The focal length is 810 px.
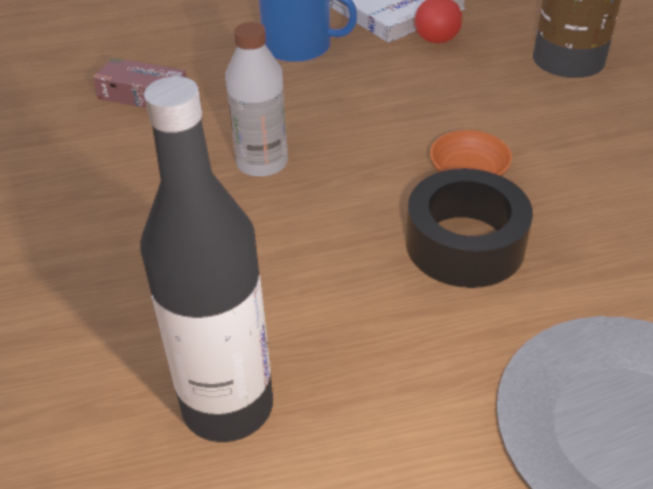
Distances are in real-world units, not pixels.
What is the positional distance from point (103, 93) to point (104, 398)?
438mm

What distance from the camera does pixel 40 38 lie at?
3.561 ft

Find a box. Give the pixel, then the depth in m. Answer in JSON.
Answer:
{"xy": [130, 81], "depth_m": 0.949}

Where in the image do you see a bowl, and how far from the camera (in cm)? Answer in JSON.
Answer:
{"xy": [470, 152], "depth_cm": 88.3}

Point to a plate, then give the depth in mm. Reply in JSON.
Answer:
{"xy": [630, 433], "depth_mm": 634}

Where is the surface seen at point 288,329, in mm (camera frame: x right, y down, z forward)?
(-33, 75, 718)

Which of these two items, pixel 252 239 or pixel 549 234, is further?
pixel 549 234

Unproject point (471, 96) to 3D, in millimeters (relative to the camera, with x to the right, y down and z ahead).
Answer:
(172, -176, 967)

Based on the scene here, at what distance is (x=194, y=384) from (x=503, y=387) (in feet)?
0.800

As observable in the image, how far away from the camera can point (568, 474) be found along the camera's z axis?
60.6cm

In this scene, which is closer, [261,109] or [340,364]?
[340,364]

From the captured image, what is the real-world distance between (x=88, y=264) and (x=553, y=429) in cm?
44.8

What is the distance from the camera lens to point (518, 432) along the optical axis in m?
0.625

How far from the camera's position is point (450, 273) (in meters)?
0.742

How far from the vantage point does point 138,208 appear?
0.837m

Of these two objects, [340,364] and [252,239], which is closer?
[252,239]

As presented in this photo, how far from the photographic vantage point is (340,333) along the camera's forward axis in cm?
71.4

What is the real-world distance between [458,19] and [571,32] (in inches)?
5.67

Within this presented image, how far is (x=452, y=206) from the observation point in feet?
2.642

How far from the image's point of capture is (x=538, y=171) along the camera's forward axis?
86.6 centimetres
